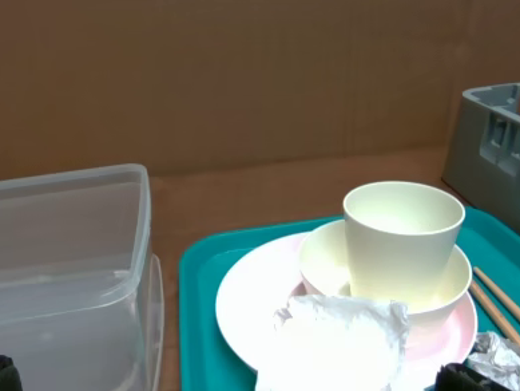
Viewing the camera frame through a mirror by mistake, on which side of the gripper would the cup seem to be, left or right?
1) left
2) right
1
Is the statement 'the cup is to the left of the gripper, as the camera sees it' false or true?
1) false
2) true
1
